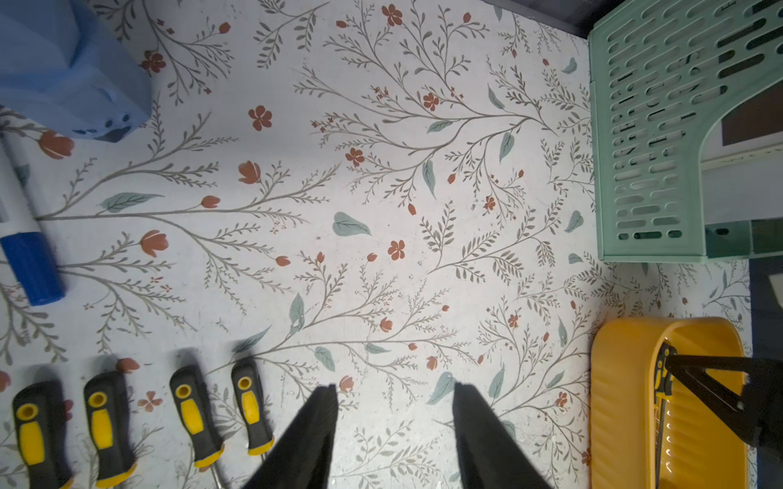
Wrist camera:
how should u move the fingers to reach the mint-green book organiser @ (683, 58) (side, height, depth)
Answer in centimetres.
right by 26.2; up by 11.7; forward by 22.6
